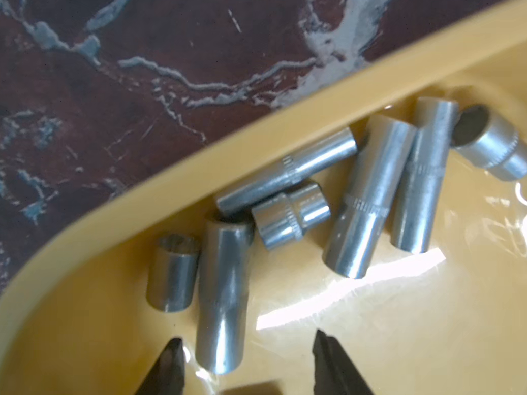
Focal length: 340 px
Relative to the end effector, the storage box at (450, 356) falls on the right.
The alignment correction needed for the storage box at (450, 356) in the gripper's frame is 7.5 cm to the right and 3.3 cm down.
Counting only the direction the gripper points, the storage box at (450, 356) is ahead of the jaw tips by 2.1 cm.
